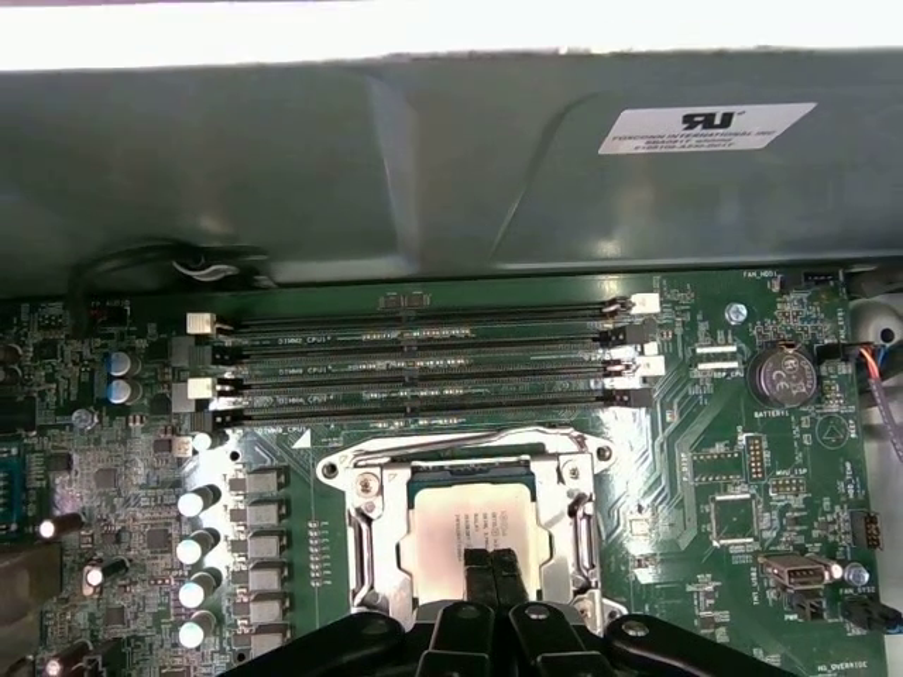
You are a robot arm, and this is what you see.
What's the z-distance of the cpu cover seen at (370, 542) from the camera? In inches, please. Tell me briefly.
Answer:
The camera sees the cpu cover seen at (370, 542) at a depth of 7.2 inches.
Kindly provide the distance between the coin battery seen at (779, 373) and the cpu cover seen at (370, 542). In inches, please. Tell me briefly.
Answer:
Straight-line distance, the coin battery seen at (779, 373) to the cpu cover seen at (370, 542): 6.0 inches.
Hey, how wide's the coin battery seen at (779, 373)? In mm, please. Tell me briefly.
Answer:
In reality, the coin battery seen at (779, 373) is 23 millimetres wide.
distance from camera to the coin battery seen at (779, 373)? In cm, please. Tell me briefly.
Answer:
The z-distance from the camera to the coin battery seen at (779, 373) is 19.3 centimetres.
